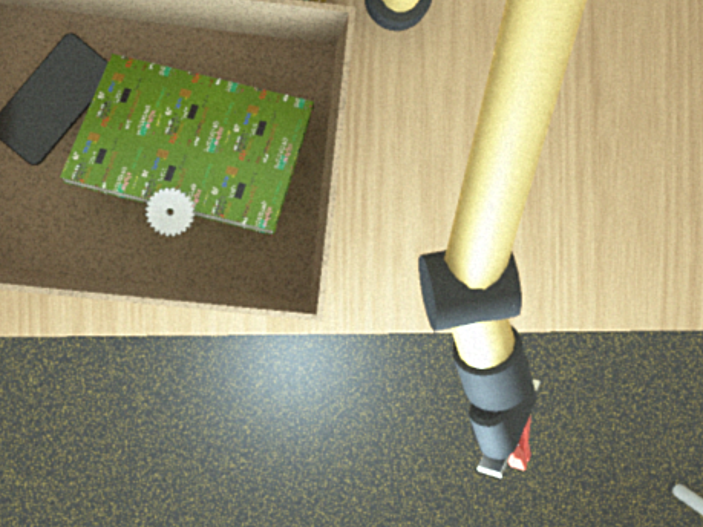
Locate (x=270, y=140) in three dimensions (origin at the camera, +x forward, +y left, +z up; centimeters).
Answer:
(96.7, 8.5, 12.9)

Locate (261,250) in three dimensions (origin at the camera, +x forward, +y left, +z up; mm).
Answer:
(1043, 102, 15)

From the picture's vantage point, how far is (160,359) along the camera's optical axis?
192.4 centimetres

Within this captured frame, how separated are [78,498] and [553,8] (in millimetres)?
1702

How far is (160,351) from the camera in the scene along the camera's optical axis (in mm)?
1924

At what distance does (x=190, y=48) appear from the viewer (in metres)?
1.02

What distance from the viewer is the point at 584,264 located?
3.543ft

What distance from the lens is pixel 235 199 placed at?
94.2 centimetres

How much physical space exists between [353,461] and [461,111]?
1.10 m

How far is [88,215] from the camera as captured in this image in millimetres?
1024

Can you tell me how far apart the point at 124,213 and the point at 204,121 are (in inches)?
5.75

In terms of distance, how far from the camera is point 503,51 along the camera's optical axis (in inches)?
20.65

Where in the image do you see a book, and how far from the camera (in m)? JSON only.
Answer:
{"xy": [190, 141], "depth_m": 0.964}

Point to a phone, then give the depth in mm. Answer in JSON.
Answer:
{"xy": [51, 100], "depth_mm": 1005}

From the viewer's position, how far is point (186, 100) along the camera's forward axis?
3.221ft
